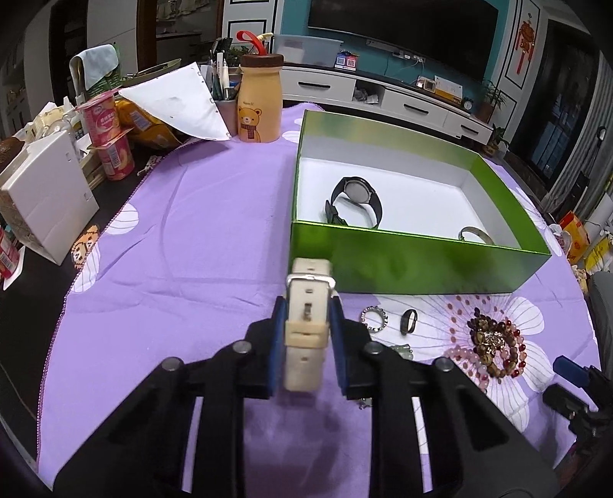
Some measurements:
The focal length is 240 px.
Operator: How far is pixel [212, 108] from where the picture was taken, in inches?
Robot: 11.5
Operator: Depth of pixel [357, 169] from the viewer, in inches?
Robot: 12.1
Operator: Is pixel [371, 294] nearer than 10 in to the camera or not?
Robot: Yes.
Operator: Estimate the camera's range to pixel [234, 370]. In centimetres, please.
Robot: 6.5
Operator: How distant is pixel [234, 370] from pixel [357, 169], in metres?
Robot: 0.296
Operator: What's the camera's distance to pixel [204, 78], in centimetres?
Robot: 29.7
